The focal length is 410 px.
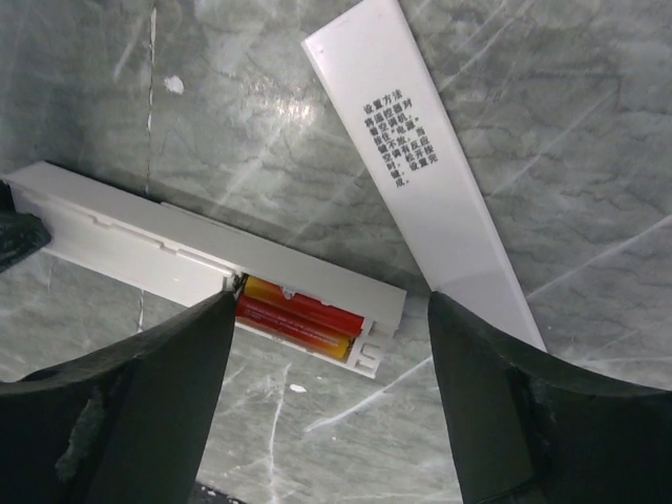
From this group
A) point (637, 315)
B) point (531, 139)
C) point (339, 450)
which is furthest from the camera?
point (339, 450)

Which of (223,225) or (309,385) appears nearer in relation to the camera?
(223,225)

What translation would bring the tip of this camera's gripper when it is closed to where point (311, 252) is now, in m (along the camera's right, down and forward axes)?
(-0.007, -0.017, 0.009)

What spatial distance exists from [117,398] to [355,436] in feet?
0.521

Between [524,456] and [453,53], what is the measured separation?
9.9 centimetres

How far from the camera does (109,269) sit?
155 mm

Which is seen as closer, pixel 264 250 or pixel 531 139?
pixel 531 139

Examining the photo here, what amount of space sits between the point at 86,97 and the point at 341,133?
0.309 ft

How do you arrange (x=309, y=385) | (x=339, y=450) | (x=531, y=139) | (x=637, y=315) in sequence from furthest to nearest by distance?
1. (x=339, y=450)
2. (x=309, y=385)
3. (x=637, y=315)
4. (x=531, y=139)

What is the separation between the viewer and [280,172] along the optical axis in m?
0.144

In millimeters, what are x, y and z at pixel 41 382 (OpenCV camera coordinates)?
(-50, 22, 68)

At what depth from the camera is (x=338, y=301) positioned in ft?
0.460

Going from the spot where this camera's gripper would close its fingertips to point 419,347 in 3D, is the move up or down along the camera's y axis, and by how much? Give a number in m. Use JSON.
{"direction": "down", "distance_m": 0.021}

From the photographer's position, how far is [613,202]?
123 mm

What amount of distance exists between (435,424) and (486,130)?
5.35 inches

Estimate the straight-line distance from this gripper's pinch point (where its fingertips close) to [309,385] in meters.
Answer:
0.069

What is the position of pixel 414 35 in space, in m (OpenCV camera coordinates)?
(0.019, -0.059, 0.113)

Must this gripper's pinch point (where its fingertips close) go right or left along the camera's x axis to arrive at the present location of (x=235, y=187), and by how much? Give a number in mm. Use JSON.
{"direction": "left", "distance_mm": 34}

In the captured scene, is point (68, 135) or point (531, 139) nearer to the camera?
point (531, 139)

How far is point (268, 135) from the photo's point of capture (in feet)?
0.453

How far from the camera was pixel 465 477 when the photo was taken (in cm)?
10.3

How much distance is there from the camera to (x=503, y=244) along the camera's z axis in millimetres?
138

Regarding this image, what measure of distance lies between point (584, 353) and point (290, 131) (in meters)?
0.133

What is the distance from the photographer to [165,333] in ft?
0.330

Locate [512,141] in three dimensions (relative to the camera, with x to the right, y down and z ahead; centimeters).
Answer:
(5.0, -3.2, 12.1)

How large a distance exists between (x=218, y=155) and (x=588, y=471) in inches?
5.32

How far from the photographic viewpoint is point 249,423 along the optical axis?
0.227 meters
